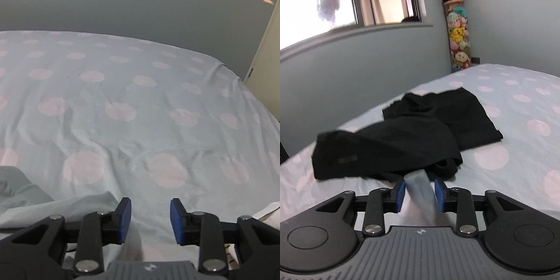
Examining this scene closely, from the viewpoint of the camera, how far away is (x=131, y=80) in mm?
605

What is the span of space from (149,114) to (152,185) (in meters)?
0.199

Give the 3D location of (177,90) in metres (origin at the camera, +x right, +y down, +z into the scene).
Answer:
(0.109, -0.147, 0.623)

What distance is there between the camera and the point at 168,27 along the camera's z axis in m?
1.697

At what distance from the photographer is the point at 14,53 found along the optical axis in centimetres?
64.8

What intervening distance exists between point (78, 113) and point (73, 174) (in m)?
0.160

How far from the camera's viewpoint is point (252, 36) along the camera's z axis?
1827 millimetres

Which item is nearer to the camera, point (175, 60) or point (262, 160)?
point (262, 160)

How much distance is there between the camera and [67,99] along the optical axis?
0.473 m

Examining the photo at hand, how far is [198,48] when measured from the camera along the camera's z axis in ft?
6.114

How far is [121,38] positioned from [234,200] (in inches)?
35.71

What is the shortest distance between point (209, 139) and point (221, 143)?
0.032 metres

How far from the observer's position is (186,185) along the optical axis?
13.91 inches

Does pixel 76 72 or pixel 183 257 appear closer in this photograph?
pixel 183 257

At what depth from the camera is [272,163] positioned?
1.497 feet

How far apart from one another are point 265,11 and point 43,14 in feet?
6.819

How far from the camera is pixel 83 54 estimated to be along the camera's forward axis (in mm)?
715

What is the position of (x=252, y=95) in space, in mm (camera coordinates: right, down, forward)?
(454, -184, 780)

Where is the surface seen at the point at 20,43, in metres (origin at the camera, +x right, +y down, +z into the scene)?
(-0.498, -0.403, 0.732)

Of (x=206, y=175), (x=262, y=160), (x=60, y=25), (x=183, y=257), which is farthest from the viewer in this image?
(x=60, y=25)

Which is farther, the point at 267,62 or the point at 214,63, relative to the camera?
the point at 267,62

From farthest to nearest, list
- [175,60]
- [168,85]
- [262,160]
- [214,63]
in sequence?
[214,63]
[175,60]
[168,85]
[262,160]

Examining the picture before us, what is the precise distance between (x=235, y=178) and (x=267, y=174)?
0.333 feet
